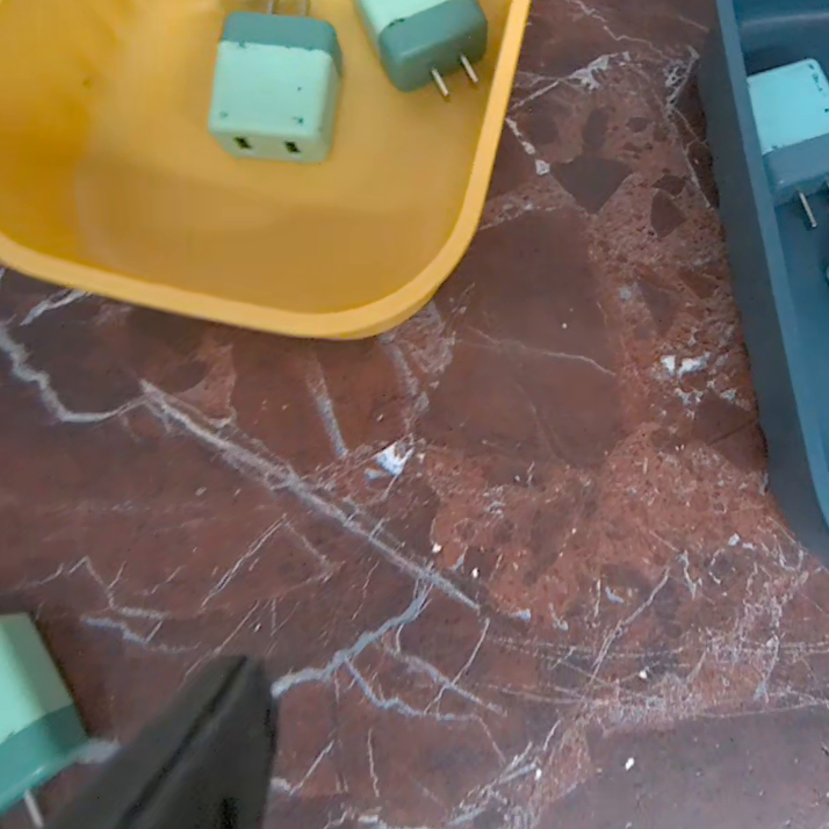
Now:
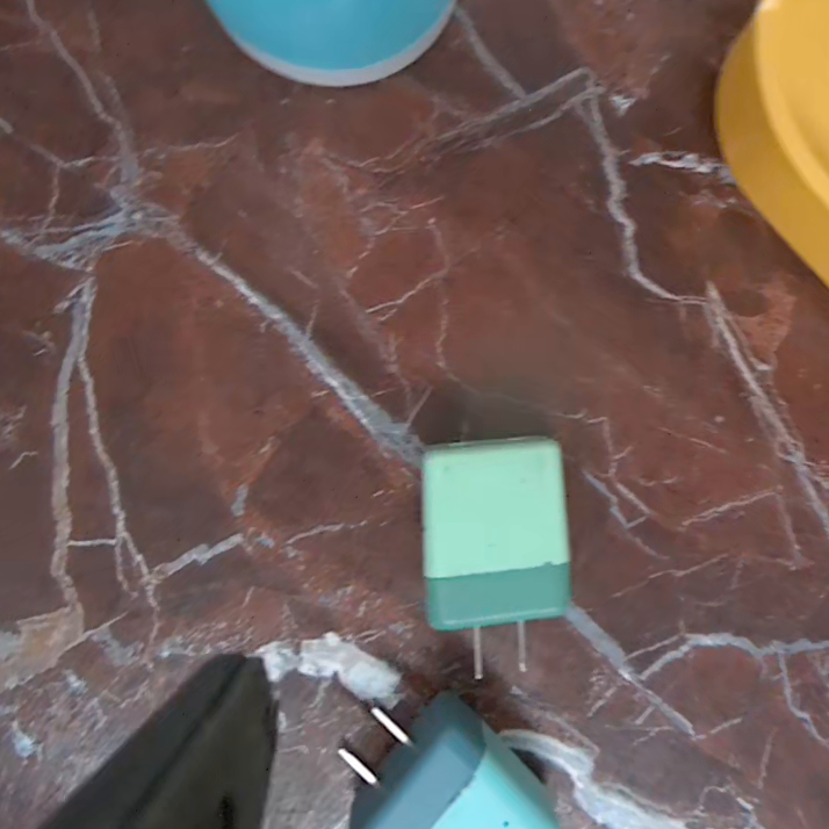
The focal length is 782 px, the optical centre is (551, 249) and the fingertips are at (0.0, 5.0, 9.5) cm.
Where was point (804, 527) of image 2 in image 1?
[322, 536]
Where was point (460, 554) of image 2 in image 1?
out of view
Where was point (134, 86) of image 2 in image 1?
out of view
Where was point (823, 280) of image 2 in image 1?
[228, 323]
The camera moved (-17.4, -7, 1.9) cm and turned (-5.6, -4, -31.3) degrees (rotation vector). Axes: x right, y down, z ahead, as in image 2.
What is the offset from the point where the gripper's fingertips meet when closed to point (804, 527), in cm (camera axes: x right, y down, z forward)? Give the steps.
Same point in image 1: (322, 536)
Lens distortion: small
Corrected for the turn = (322, 536) rotated by (5.6, 4, 31.3) degrees = (292, 313)
Disparity in x = 292 - 804 = -512 px
Pixels from centre = 292 - 551 = -259 px
Depth = (focal length · move right - pixels from centre · move ahead) / disparity = (782 · (-17.4) - (-259) · 1.9) / (-512) = (-13606.8 - (-492.1)) / (-512) = -13114.7 / (-512) = 25.6 cm
Right of the camera ≈ 8.3 cm
Down from the camera ≈ 8.5 cm
Offset = (right, down, depth) - fingertips = (8.3, 8.5, 25.6) - (0.0, 5.0, 9.5) = (8.3, 3.5, 16.1) cm
Between the fingers? no
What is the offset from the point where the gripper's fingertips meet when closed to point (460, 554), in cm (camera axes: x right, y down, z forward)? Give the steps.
Same point in image 1: out of view, so can't triangulate
Depth ≈ 21.7 cm
Right of the camera ≈ -2.5 cm
Down from the camera ≈ 7.9 cm
Offset = (right, down, depth) - fingertips = (-2.5, 7.9, 21.7) - (0.0, 5.0, 9.5) = (-2.5, 2.9, 12.2) cm
Between the fingers? no
